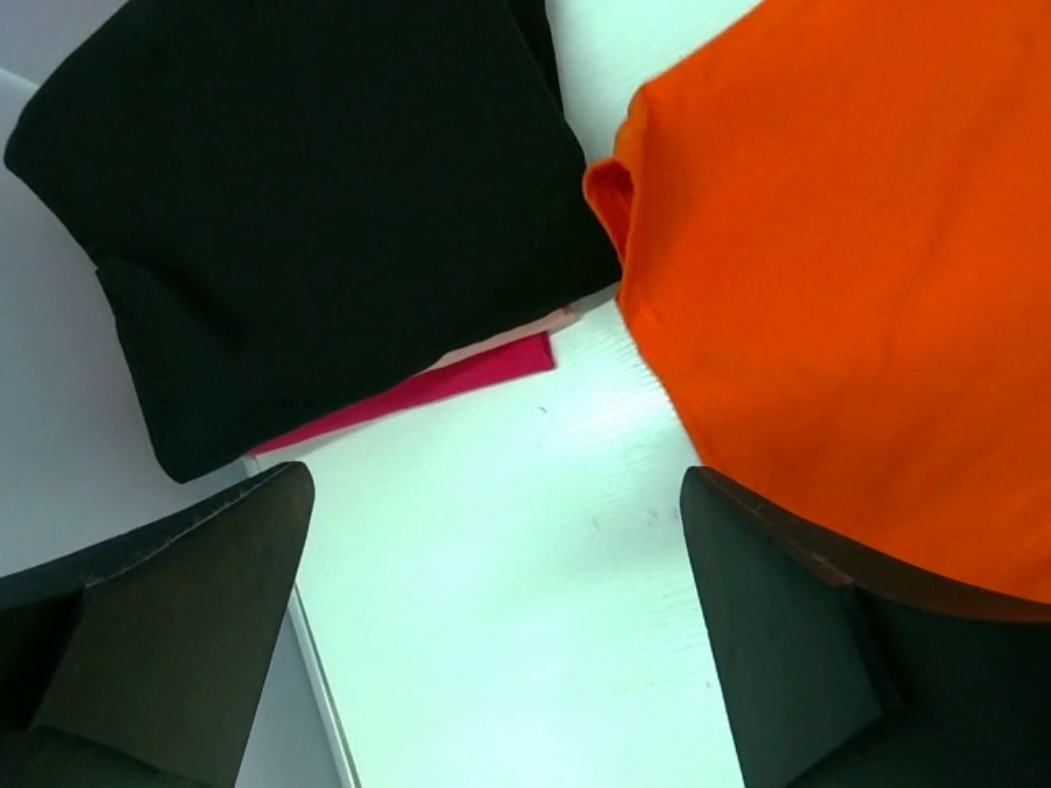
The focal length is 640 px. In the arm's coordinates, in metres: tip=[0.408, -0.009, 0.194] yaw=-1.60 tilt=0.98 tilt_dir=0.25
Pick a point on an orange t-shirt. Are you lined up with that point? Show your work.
Orange t-shirt: at (823, 196)
Where the gripper would land, going straight down: (645, 454)
Offset right in the image ≈ 0.079 m
Offset up in the image ≈ 0.110 m
Image right, in the arm's axes = (cos(yaw), sin(yaw)) = (cos(-1.60), sin(-1.60)) = (-0.029, -1.000)
Image up, in the arm's axes = (-sin(yaw), cos(yaw)) = (1.000, -0.029)
Move = offset right × image right + offset up × image up = 0.079 × (-0.029, -1.000) + 0.110 × (1.000, -0.029) = (0.108, -0.082) m
Target = tip + move = (0.408, -0.009) + (0.108, -0.082) = (0.516, -0.091) m
Distance to move = √(0.108² + (-0.082)²) = 0.136 m
Lined up (within 0.02 m)? 0.136 ≥ 0.02, so no
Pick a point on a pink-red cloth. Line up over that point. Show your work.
Pink-red cloth: at (527, 357)
Where the gripper would land, going straight down: (645, 454)
Offset right in the image ≈ -0.057 m
Offset up in the image ≈ 0.048 m
Image right, in the arm's axes = (cos(yaw), sin(yaw)) = (cos(-1.60), sin(-1.60)) = (-0.029, -1.000)
Image up, in the arm's axes = (-sin(yaw), cos(yaw)) = (1.000, -0.029)
Move = offset right × image right + offset up × image up = -0.057 × (-0.029, -1.000) + 0.048 × (1.000, -0.029) = (0.050, 0.056) m
Target = tip + move = (0.408, -0.009) + (0.050, 0.056) = (0.458, 0.047) m
Distance to move = √(0.050² + 0.056²) = 0.075 m
Lined up already (within 0.02 m)? 0.075 ≥ 0.02, so no
